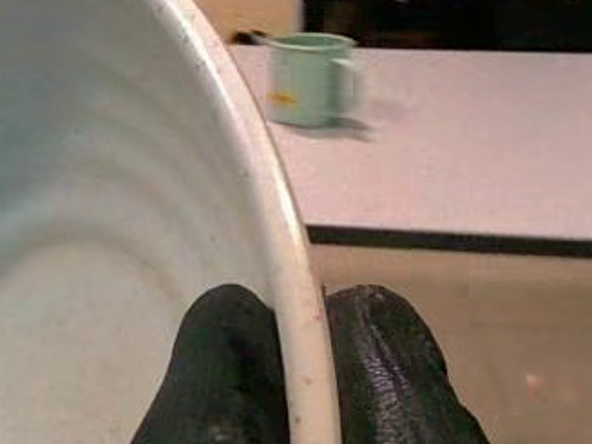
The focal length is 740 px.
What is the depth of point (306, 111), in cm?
78.5
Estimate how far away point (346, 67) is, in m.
0.78
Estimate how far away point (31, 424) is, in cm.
13.6
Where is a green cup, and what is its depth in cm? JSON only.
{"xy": [312, 69], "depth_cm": 77.6}
